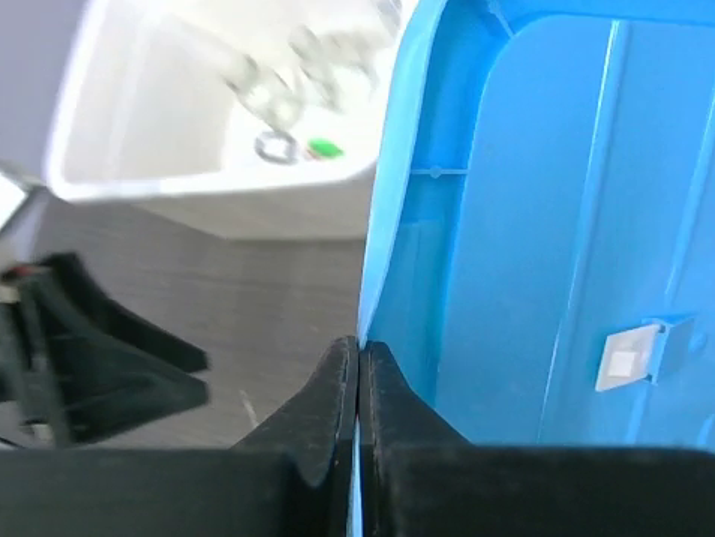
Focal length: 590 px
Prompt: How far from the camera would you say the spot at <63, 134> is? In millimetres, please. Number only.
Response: 499

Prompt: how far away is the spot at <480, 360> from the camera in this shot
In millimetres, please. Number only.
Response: 176

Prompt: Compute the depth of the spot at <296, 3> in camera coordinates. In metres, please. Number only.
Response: 0.531

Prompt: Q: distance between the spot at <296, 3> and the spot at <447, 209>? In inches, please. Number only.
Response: 17.3

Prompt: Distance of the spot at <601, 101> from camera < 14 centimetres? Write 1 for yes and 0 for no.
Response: 0

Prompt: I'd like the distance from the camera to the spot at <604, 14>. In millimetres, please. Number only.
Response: 167

